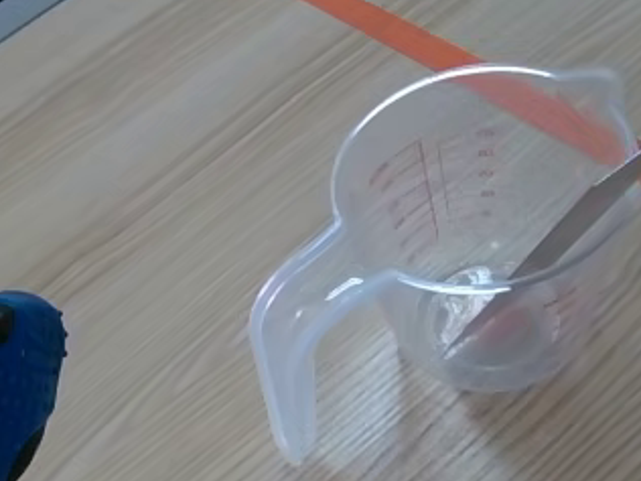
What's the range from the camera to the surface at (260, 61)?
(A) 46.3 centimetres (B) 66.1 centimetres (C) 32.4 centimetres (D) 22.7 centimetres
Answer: A
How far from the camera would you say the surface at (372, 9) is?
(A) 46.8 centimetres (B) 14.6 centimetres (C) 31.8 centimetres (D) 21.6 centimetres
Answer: A
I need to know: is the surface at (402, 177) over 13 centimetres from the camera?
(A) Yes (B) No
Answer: A
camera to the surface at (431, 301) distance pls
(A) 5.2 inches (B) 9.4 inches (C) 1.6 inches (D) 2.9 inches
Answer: B
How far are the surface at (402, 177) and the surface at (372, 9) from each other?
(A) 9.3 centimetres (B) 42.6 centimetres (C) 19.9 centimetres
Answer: C
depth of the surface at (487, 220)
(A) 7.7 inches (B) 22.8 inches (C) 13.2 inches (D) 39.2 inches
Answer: C
